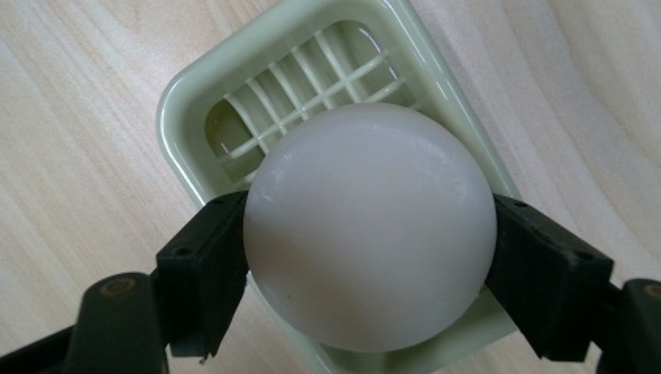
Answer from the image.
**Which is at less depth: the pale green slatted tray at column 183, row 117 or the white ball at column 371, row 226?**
The white ball sits closer.

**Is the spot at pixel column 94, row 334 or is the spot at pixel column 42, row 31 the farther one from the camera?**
Probably the spot at pixel column 42, row 31.

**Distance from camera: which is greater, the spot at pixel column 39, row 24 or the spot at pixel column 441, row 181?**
It's the spot at pixel column 39, row 24.

